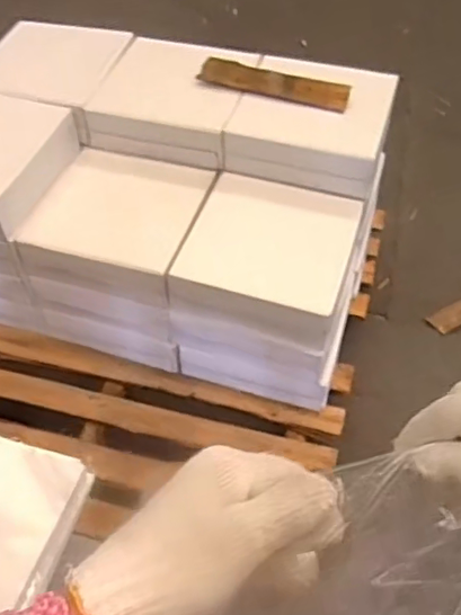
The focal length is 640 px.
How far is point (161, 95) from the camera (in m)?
1.407
